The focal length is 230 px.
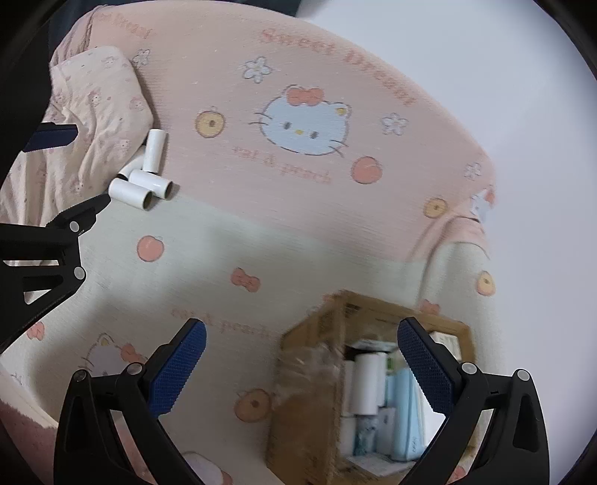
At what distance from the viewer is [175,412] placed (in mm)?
251

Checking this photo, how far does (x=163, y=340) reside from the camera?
30.7 centimetres

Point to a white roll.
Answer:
[368,384]

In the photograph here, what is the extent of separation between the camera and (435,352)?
0.244 feet

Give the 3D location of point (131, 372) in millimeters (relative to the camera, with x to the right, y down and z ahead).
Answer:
(-60, 44, 58)

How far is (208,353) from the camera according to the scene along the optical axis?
13.02 inches

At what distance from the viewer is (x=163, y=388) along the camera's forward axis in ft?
0.203

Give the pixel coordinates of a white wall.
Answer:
(522, 112)

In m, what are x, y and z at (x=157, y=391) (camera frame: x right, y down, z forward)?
(-0.049, 0.049, 0.058)

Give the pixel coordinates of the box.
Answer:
(310, 396)

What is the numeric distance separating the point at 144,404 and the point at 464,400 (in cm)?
9.9

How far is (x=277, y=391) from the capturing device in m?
0.327

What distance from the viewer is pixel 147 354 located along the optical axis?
11.04 inches

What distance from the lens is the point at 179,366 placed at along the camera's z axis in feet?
0.252
